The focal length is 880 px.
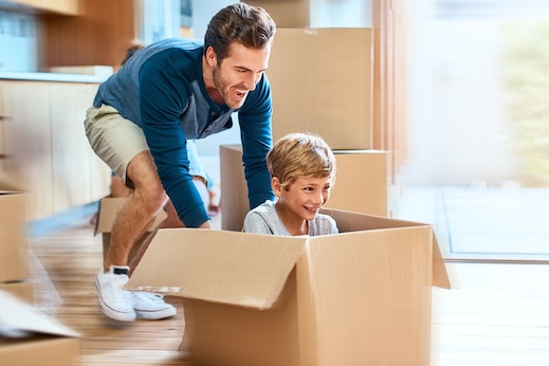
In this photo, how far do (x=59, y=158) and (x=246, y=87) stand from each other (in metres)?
2.54

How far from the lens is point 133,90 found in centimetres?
245

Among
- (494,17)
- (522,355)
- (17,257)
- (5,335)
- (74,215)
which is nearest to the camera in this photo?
(5,335)

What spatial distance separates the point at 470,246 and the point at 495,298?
1028mm

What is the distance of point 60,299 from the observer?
2758 millimetres

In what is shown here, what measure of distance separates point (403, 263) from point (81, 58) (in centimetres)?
418

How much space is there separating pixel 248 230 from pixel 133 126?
579mm

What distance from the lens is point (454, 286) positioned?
6.17 feet

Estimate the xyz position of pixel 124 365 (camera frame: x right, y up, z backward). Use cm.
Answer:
(-34, -42, -202)

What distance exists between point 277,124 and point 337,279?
121 centimetres

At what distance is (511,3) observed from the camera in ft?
21.8

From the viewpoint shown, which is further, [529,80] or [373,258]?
[529,80]

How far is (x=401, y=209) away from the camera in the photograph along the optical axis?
4.70 m

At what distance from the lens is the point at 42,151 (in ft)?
14.2

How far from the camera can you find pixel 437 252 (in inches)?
73.5

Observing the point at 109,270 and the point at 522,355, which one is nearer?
the point at 522,355

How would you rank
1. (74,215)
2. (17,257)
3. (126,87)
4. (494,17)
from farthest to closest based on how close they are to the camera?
(494,17) → (74,215) → (126,87) → (17,257)

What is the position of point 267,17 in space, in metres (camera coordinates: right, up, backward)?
(-0.02, 0.40, -2.14)

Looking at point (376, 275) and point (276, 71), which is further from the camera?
point (276, 71)

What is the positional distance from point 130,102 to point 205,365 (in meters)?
0.82

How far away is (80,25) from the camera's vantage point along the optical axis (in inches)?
217

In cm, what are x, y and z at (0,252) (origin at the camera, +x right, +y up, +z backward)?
(-48, -12, -156)

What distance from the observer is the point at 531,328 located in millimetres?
2332
